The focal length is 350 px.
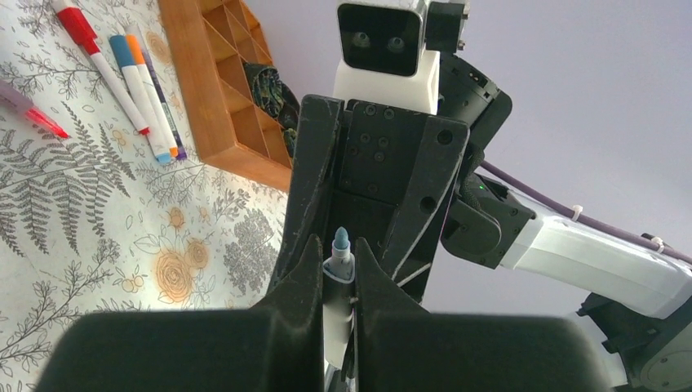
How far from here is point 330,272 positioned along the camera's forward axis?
4.11 inches

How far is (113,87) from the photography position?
0.292 metres

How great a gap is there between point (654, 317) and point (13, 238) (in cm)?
48.8

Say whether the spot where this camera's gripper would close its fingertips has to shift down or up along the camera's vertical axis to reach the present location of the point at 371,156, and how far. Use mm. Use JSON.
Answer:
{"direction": "up", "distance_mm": 42}

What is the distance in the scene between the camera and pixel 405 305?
0.082 meters

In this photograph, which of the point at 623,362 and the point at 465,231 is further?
the point at 623,362

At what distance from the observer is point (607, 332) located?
14.19 inches

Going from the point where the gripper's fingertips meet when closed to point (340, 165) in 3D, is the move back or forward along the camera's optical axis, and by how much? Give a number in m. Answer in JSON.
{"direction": "forward", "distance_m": 0.042}

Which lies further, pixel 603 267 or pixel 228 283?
pixel 228 283

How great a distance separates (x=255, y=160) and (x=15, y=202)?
10.18 inches

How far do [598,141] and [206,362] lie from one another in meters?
0.783

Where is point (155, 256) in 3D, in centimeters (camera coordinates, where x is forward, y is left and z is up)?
(27.7, 15.3, -4.5)

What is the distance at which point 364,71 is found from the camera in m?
0.180

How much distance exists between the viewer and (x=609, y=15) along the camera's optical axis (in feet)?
2.022

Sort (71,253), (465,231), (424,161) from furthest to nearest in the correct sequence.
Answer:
(465,231)
(71,253)
(424,161)

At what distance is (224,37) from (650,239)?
0.582m

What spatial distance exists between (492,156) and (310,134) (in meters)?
0.580

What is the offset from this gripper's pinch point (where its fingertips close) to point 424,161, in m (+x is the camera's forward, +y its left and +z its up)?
(0.018, -0.039, 0.037)

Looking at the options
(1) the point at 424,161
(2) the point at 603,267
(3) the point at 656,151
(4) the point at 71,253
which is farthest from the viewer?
(3) the point at 656,151

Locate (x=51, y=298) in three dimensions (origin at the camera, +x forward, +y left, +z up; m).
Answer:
(0.193, 0.165, -0.055)

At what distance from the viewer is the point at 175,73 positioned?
1.341 ft

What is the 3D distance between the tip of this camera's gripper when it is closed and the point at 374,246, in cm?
4.8

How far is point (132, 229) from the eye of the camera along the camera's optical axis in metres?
0.264

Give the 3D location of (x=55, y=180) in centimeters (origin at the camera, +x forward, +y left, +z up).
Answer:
(22.0, 18.5, 1.2)

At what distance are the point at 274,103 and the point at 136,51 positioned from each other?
0.730 ft

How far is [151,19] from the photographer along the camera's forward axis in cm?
39.9
